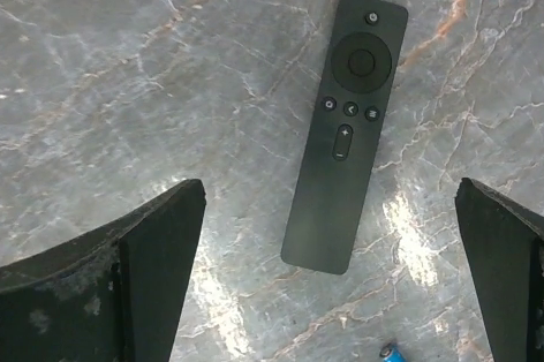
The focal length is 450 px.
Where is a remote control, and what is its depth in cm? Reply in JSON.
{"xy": [368, 30], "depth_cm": 24.0}
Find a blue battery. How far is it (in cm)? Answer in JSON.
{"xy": [391, 357], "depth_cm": 25.7}
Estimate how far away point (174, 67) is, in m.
0.250
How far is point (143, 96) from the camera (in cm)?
25.0
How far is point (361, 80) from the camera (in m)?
0.241
